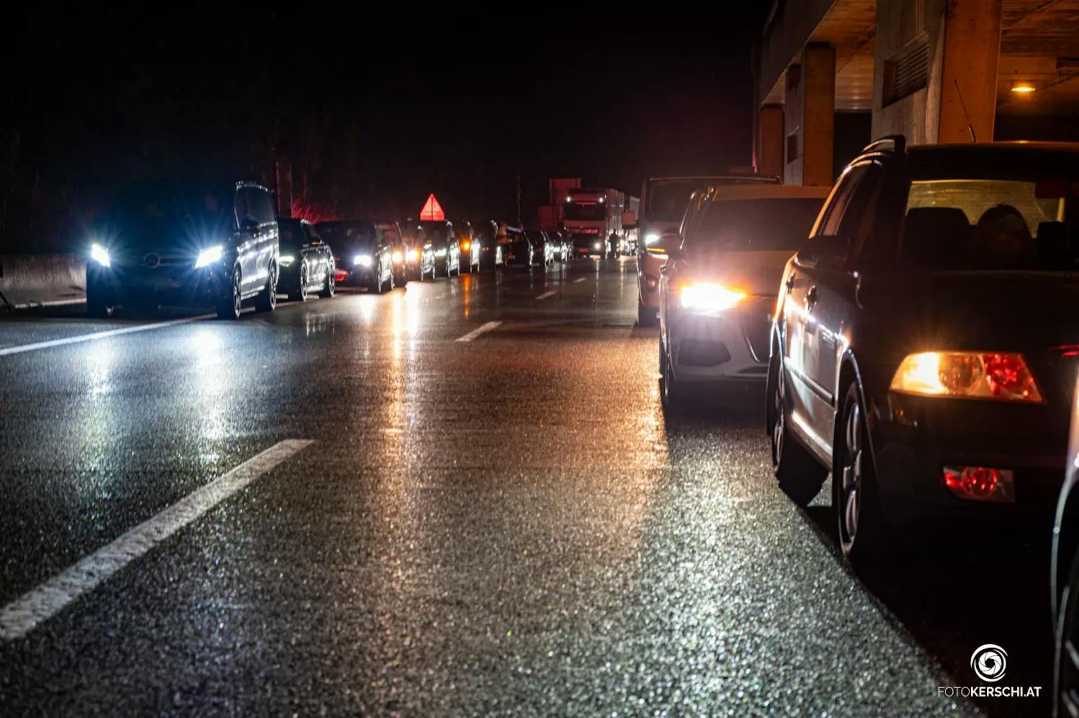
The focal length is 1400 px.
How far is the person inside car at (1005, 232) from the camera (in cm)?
633.2
